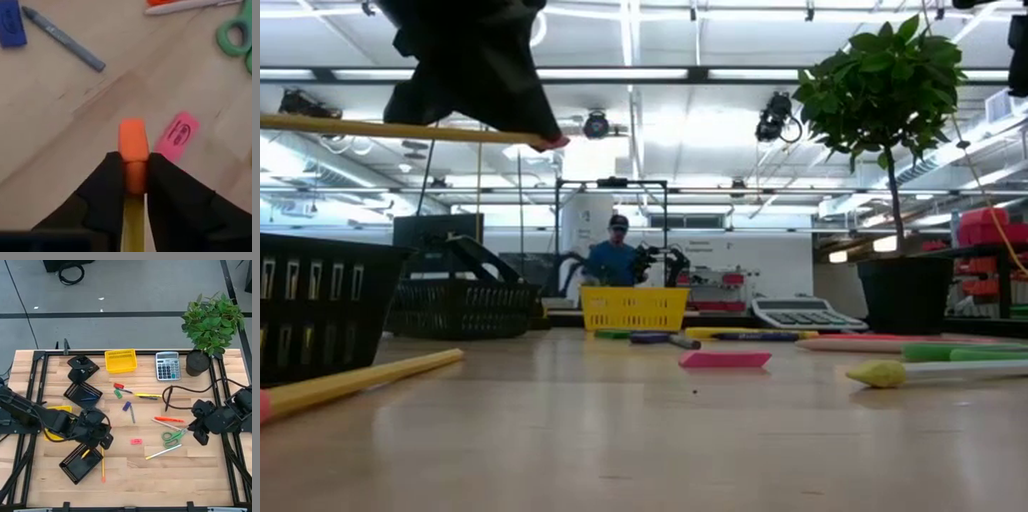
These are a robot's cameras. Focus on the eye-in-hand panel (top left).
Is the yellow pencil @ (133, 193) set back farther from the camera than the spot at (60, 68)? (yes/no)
No.
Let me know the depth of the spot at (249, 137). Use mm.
318 millimetres.
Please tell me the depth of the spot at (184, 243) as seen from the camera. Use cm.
6.9 centimetres.
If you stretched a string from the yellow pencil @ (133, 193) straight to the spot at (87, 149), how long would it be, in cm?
15.5 centimetres.
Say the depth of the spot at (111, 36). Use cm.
29.6 centimetres.
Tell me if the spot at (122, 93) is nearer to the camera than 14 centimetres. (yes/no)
No.
